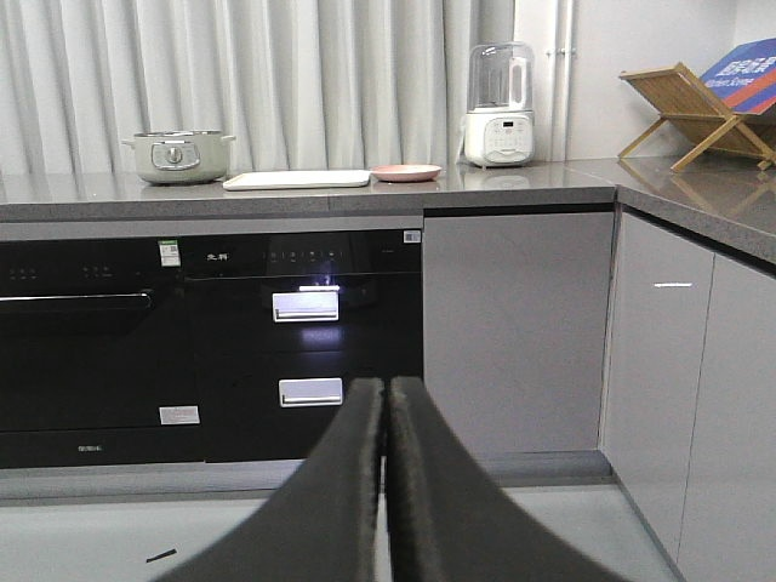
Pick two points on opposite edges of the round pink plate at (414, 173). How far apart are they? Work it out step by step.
Actual size ≈ 18.8 cm
Endpoints: (371, 173), (440, 173)
Size in the image = 440 - 371 = 69 px
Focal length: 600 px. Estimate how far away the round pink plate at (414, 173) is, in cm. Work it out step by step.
Distance = focal length · actual size / size in the image = 600 · 18.8 / 69 = 163.5 cm
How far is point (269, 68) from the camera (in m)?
1.924
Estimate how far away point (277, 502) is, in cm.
7.5
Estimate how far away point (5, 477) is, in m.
1.641
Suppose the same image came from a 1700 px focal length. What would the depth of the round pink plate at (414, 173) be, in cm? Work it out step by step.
Distance = focal length · actual size / size in the image = 1700 · 18.8 / 69 = 463.2 cm
